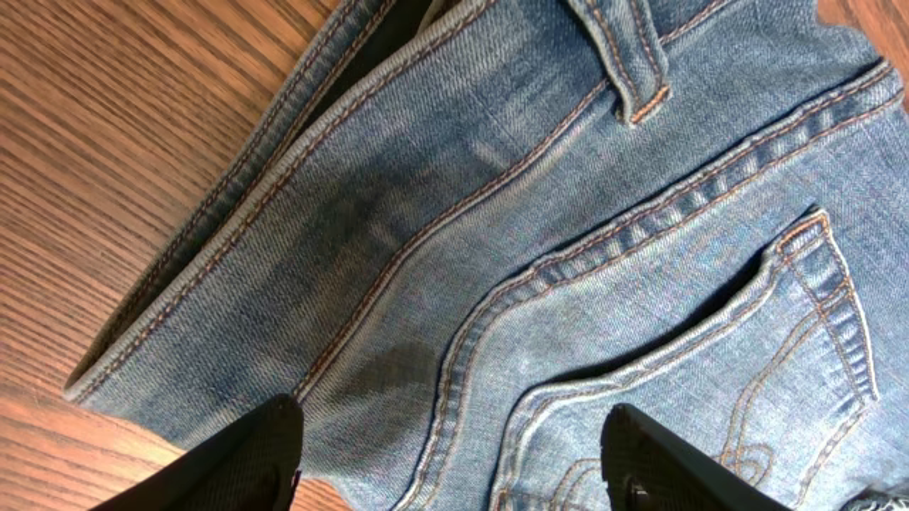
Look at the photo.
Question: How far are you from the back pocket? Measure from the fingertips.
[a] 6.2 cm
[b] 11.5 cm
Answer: [b]

